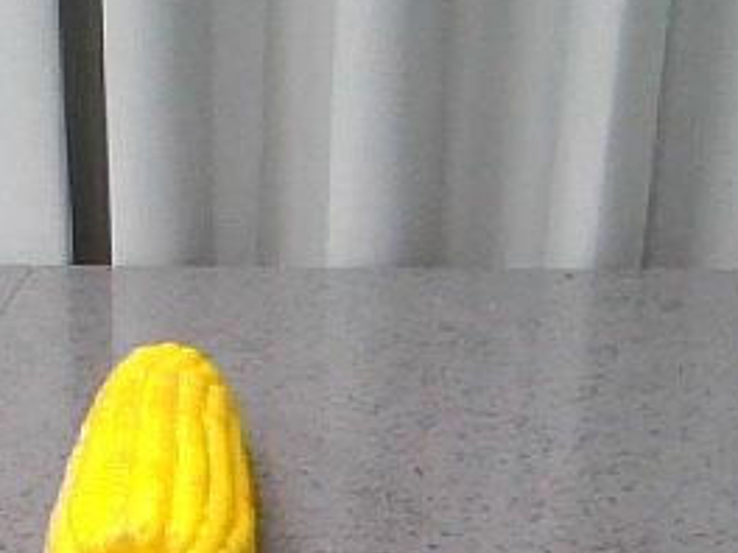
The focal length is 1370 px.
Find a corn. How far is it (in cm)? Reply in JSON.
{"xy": [155, 501], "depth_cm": 31.8}
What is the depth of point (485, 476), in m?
0.446
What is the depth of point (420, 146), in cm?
68.7
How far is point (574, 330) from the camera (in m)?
0.601
